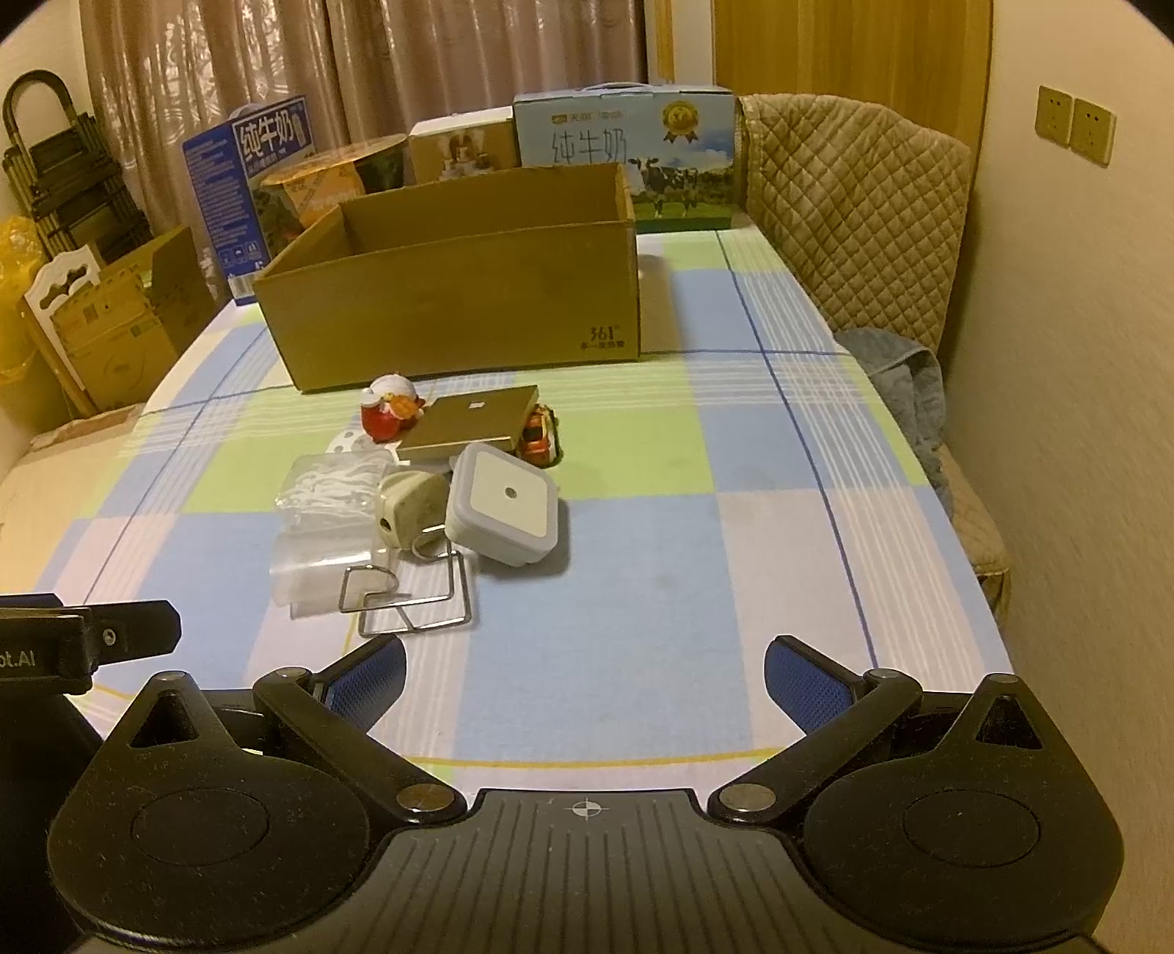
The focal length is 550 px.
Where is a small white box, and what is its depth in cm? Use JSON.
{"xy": [503, 505], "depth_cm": 30.1}
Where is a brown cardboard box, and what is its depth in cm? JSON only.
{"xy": [467, 144], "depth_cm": 54.7}
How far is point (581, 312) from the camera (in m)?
0.422
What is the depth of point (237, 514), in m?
0.372
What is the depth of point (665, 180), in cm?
60.0
